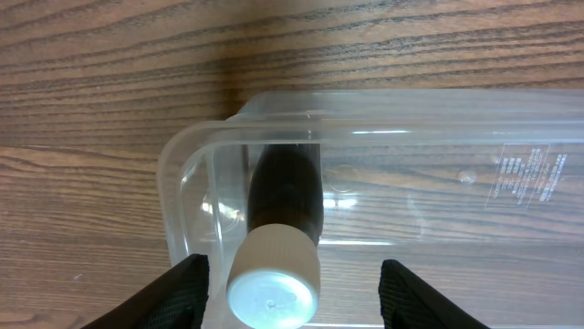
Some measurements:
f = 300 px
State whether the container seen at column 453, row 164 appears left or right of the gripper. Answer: right
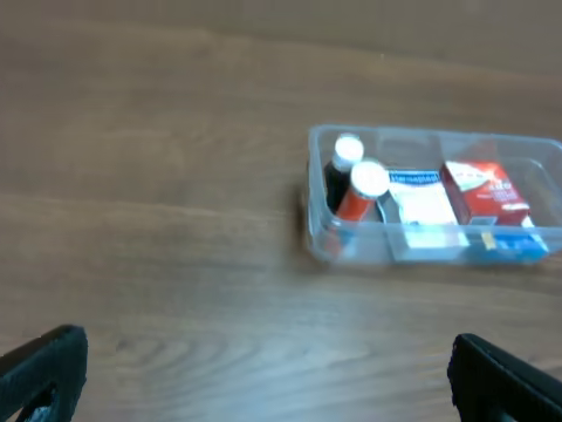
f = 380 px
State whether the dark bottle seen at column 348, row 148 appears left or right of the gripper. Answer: right
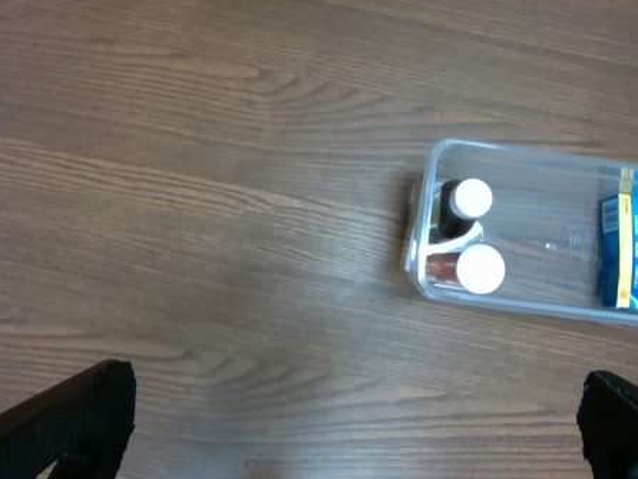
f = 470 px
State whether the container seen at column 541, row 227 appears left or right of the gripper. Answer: right
